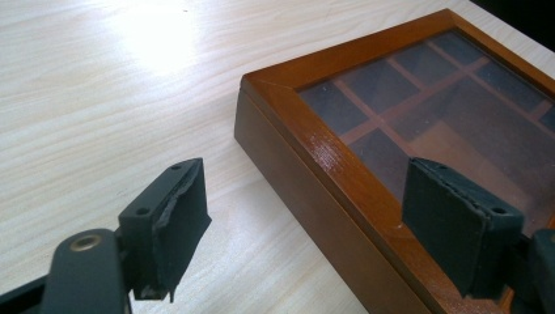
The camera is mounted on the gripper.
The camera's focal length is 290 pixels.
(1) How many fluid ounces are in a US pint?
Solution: A US pint holds 16 US fluid ounces.
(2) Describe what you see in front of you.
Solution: A brown wooden case with a see-through panel in its top sits on a light wood-grain surface. Through the panel, dividers split the inside into compartments of different sizes. My two dark gripper fingers are in the foreground, with the right one over the edge of the case.
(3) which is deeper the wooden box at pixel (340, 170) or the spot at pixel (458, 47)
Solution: the spot at pixel (458, 47)
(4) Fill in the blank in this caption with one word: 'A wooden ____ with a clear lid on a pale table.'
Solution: Box
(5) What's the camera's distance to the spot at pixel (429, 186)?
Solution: ~7.9 cm
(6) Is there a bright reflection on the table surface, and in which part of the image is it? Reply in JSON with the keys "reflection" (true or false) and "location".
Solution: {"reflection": true, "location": "upper left"}
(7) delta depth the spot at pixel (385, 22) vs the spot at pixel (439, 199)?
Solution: ~30.5 cm
